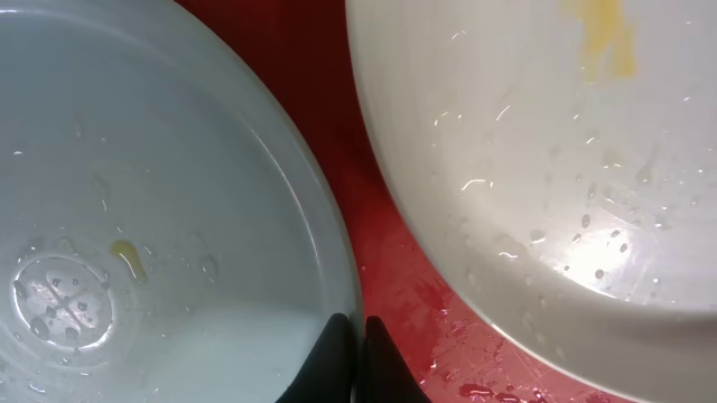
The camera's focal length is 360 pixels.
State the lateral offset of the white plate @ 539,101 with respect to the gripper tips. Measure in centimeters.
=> 4.4 centimeters right, roughly.
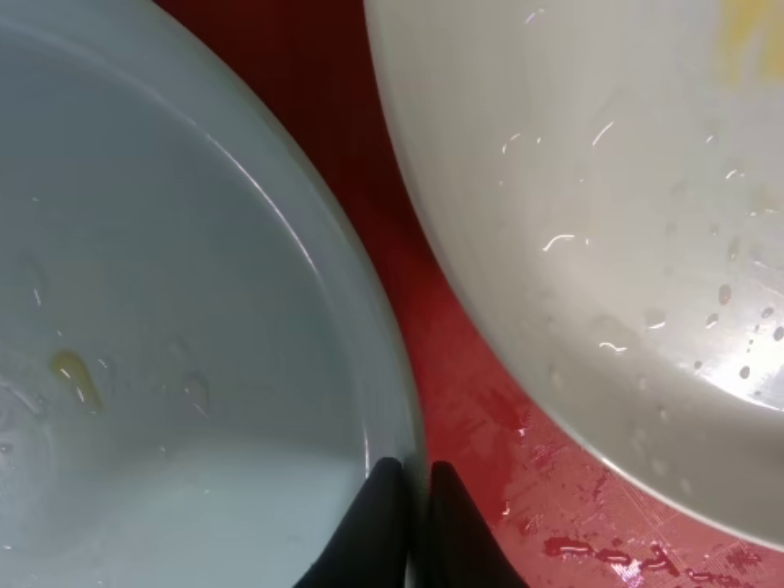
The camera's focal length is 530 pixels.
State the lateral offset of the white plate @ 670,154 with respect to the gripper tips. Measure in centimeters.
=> 4.3 centimeters right, roughly.
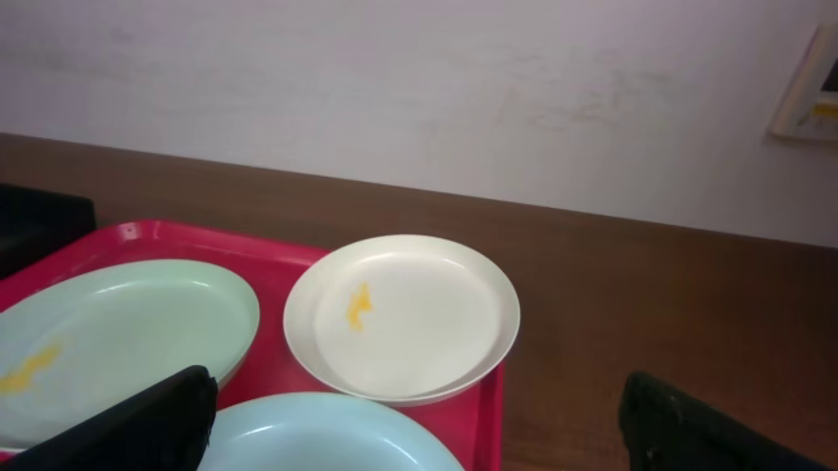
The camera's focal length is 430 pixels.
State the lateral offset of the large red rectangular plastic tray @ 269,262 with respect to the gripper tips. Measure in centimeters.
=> 15.0 centimeters left, roughly.
